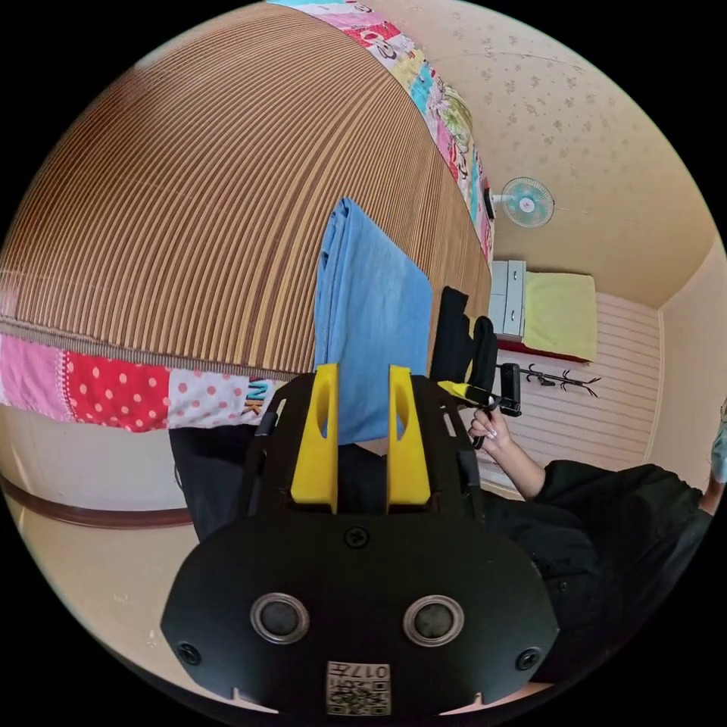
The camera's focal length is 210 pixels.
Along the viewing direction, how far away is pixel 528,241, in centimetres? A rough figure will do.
Approx. 144 centimetres.
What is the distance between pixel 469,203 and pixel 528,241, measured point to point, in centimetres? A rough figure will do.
Approx. 140 centimetres.
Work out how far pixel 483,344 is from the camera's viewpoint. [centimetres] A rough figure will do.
Approx. 67 centimetres.
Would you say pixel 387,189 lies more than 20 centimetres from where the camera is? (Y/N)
Y.
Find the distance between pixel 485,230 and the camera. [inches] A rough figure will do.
Approx. 37 inches.
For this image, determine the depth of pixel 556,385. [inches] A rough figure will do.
Approx. 71 inches.
